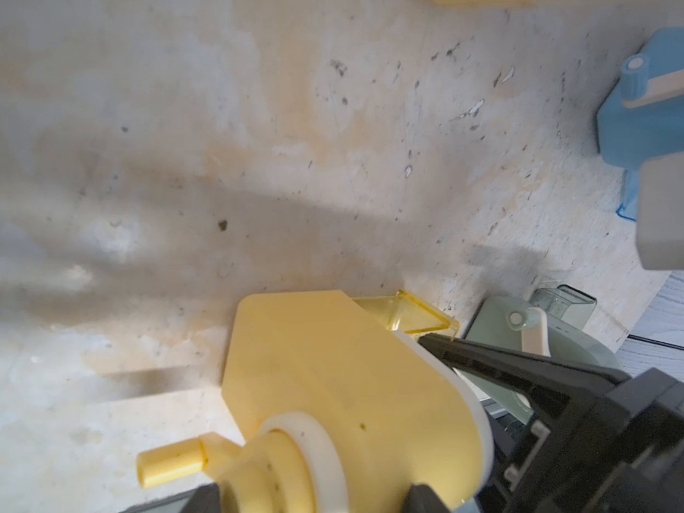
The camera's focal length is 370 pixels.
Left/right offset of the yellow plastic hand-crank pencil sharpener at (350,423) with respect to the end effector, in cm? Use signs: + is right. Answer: 1.4
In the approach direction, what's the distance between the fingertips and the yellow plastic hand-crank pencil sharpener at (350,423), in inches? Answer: 0.3
